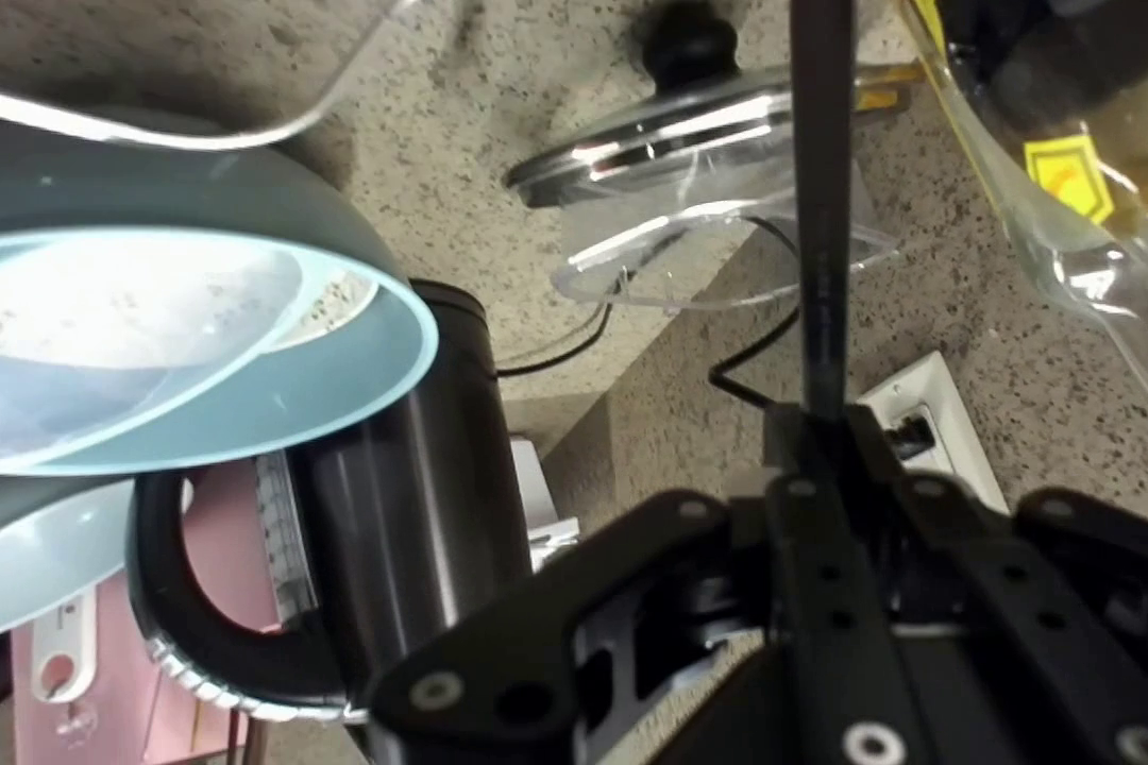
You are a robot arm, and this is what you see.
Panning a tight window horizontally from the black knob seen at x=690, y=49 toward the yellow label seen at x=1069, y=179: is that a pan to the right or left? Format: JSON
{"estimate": "right"}
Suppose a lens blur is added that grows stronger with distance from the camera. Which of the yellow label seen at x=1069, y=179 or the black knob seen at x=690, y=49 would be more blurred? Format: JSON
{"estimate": "the black knob"}
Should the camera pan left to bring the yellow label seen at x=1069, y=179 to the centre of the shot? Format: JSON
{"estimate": "no"}
